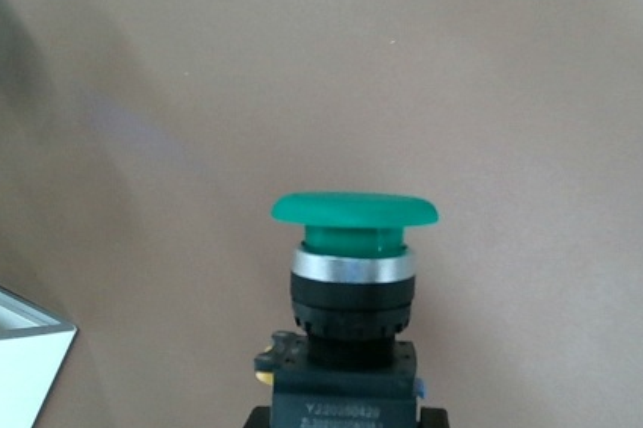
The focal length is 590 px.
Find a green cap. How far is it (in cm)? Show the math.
Location: (348, 224)
Opposite edges: (353, 256), (356, 194)
Size in the image = sqrt((356 - 353)**2 + (256 - 194)**2) = 62 px
Physical size ~ 1.3 cm
Distance from the camera = focal length * physical size / size in the image = 590 * 1.3 / 62 = 12.4 cm
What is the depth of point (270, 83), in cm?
44.2
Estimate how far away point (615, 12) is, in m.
0.407
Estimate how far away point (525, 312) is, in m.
0.405
